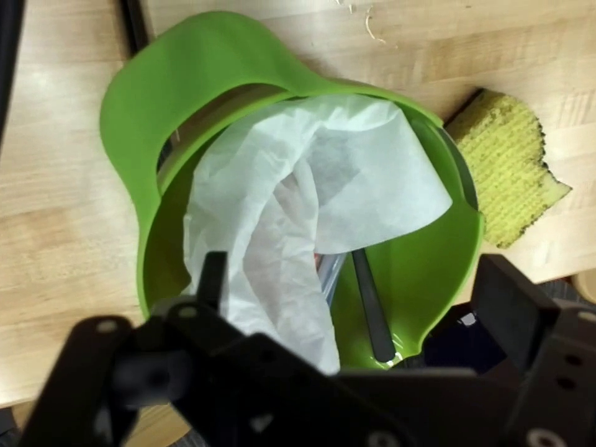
the green bowl at pixel (208, 55) z-depth - 0.18 m
the surface at (427, 402)–the green bowl at pixel (208, 55) distance - 0.15 m
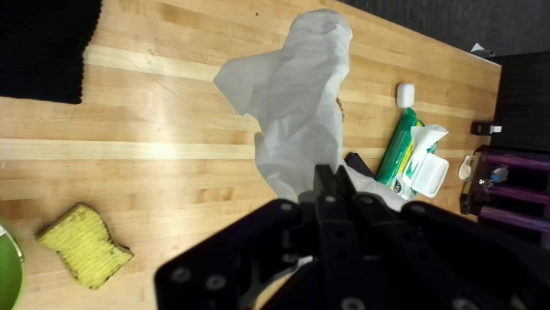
the tissue at pixel (300, 94) z-depth - 0.18 m
the surface at (288, 134)–the surface at (280, 174) distance - 0.02 m
